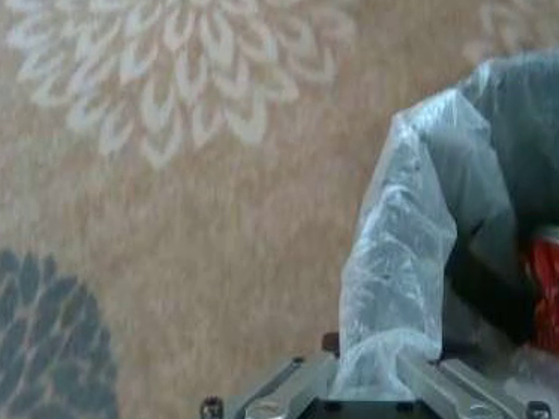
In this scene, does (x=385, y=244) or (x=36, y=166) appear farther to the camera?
(x=36, y=166)

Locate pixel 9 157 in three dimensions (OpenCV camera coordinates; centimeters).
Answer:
(-29.7, -4.4, 57.3)

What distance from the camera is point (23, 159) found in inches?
22.44

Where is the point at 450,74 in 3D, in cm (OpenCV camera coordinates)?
(20.5, -12.2, 56.0)

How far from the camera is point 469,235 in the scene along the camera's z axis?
0.243 metres

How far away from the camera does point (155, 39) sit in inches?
24.29

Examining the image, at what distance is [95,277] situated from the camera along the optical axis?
0.509m

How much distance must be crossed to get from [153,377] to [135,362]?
0.022 m

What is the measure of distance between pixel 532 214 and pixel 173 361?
1.109 ft

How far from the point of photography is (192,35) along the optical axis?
61.4 cm

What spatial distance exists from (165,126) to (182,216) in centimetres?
9.2

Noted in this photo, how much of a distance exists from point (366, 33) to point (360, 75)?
0.051 metres

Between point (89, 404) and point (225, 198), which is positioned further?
point (225, 198)

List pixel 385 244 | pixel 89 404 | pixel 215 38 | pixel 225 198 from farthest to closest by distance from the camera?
1. pixel 215 38
2. pixel 225 198
3. pixel 89 404
4. pixel 385 244

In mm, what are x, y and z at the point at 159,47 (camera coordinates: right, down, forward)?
(-145, -151, 612)

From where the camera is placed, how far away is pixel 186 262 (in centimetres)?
50.3

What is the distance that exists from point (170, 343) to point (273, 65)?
26.8cm

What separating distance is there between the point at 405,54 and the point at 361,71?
0.057 metres

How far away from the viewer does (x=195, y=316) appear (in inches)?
18.98

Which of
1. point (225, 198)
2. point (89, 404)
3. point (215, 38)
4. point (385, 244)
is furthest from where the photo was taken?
point (215, 38)

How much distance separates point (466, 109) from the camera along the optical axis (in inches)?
8.75

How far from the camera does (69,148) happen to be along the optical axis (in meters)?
0.570

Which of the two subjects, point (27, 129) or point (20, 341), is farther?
point (27, 129)
